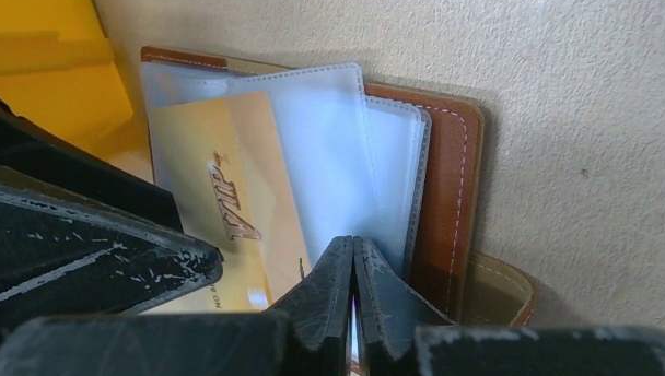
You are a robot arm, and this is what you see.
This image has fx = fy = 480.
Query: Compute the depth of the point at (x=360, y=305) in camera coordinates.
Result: 0.093 meters from the camera.
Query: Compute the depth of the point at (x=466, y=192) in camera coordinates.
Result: 0.121 meters from the camera.
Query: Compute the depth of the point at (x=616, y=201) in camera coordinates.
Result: 0.100 meters from the camera.
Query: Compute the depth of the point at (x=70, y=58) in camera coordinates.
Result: 0.212 meters from the camera.
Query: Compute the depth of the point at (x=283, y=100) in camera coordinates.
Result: 0.150 meters from the camera.
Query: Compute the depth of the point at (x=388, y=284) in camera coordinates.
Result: 0.099 meters from the camera.
